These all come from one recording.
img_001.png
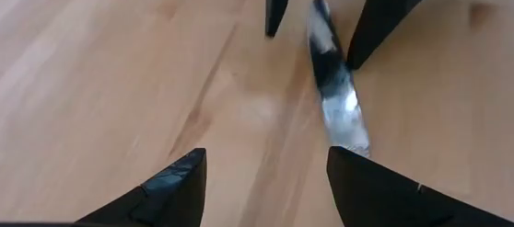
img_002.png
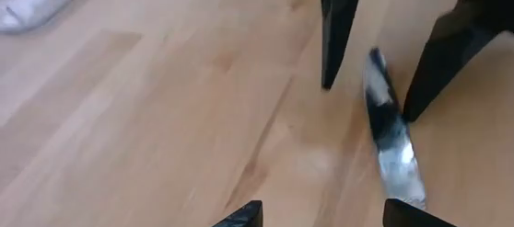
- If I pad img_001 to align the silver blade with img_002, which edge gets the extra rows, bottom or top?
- Top.
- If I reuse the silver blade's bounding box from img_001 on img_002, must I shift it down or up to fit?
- Down.
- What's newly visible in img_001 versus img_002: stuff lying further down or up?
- Down.
